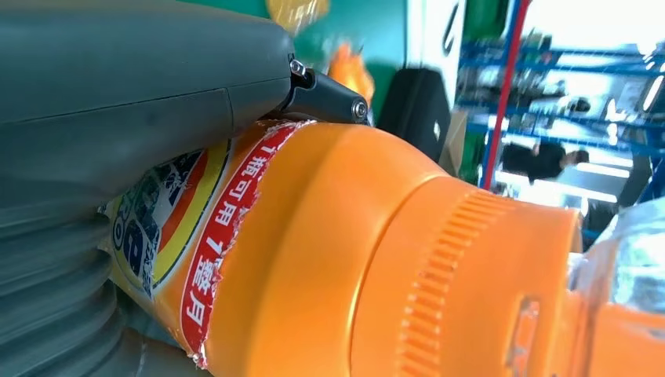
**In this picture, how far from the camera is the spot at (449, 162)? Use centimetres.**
84.8 centimetres

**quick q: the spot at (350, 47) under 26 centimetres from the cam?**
no

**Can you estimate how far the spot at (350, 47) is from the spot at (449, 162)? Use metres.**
0.494 metres

